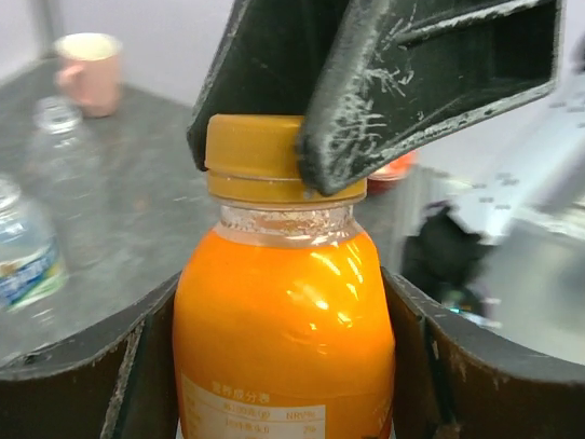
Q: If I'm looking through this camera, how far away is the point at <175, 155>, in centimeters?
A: approx. 68.3 centimeters
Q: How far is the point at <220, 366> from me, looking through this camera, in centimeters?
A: approx. 8.2 centimeters
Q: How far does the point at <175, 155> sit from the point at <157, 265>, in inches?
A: approx. 8.7 inches
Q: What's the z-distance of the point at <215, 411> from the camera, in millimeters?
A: approx. 76 millimeters
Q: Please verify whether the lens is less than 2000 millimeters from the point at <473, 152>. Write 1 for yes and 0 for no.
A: 1
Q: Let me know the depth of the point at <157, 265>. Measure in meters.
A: approx. 0.533 meters
